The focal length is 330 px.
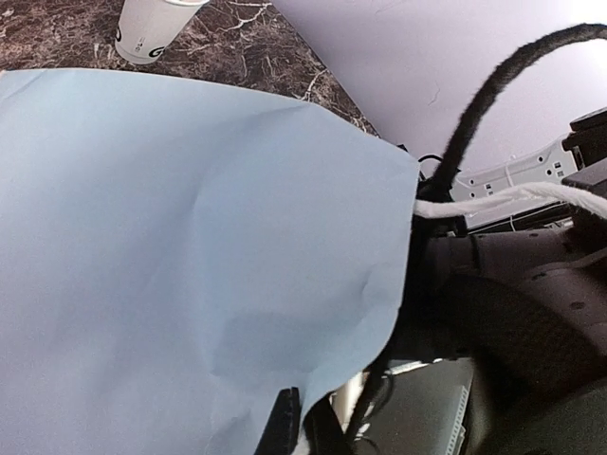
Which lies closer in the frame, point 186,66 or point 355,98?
point 186,66

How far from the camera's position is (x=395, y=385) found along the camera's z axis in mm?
455

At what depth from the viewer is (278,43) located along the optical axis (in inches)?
19.64

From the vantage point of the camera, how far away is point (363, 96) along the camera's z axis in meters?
0.659

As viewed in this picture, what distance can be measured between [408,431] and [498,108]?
0.625 meters

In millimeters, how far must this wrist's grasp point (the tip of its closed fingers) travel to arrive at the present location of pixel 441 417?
615

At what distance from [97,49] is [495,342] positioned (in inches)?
16.38

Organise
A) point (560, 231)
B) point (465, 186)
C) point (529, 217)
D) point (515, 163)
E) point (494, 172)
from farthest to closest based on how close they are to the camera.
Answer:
point (529, 217)
point (465, 186)
point (494, 172)
point (515, 163)
point (560, 231)

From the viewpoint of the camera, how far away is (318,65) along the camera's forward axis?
1.825ft

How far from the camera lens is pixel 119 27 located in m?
0.271

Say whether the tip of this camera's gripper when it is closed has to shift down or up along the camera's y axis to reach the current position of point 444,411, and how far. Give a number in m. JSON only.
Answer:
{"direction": "down", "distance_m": 0.316}

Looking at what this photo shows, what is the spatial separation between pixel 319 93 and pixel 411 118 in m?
0.235

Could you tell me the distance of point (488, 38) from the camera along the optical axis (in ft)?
1.492

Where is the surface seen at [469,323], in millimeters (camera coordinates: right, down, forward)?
(51, 28, 83)

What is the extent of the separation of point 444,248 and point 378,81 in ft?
1.973

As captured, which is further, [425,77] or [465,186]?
[425,77]

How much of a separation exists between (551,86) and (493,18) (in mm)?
171

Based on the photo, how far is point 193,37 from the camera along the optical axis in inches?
14.89

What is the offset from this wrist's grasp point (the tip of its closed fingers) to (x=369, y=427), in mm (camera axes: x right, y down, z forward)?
(102, 227, 300)

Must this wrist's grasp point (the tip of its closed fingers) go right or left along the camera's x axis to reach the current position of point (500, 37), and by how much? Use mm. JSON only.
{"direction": "right", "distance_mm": 373}

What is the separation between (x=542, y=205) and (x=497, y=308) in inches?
28.93

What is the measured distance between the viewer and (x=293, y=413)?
0.079 meters

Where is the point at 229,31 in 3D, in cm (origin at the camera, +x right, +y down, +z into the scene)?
(-10.0, -30.2, 42.9)

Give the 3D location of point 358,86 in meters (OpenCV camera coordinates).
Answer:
(0.135, -0.307, 0.648)

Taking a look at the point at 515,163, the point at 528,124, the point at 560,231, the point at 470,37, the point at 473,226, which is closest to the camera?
the point at 560,231

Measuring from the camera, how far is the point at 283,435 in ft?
0.216

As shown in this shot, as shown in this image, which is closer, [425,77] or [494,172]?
[494,172]
